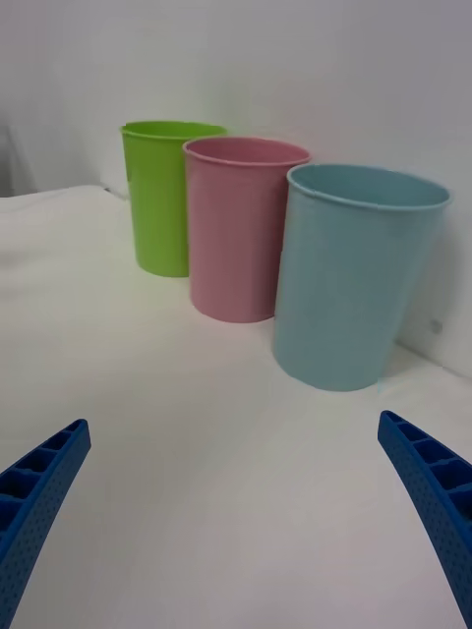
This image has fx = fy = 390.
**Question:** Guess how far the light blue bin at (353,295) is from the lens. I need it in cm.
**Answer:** 37.9

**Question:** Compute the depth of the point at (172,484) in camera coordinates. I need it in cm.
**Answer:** 34.3

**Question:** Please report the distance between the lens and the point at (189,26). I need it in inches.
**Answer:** 24.2

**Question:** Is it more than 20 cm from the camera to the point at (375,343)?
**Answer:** Yes.

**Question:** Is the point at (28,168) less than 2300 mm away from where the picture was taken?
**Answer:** Yes.

